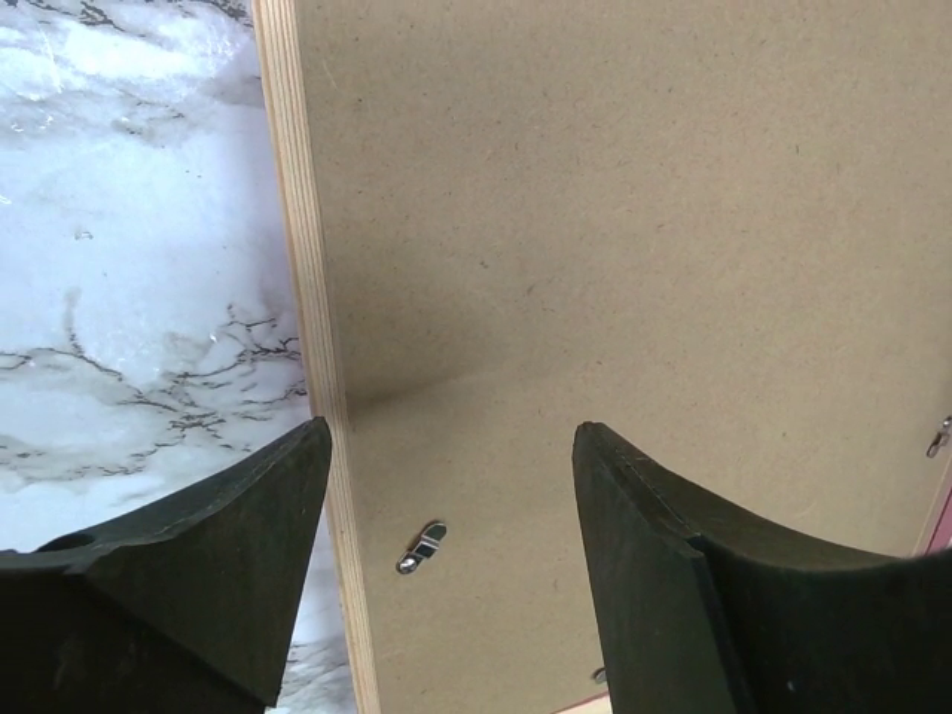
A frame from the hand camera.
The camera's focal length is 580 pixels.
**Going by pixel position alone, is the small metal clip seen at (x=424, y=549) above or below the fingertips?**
In the photo, the small metal clip seen at (x=424, y=549) is below the fingertips.

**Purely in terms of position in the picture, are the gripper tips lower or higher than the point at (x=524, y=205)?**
The gripper tips are lower in the picture.

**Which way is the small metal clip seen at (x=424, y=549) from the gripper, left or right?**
The small metal clip seen at (x=424, y=549)? left.

